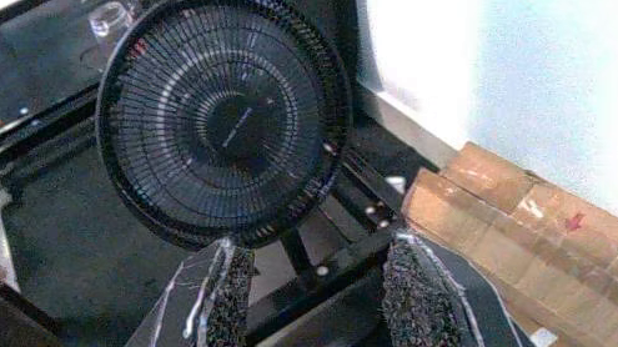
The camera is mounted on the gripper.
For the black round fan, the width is 32 cm.
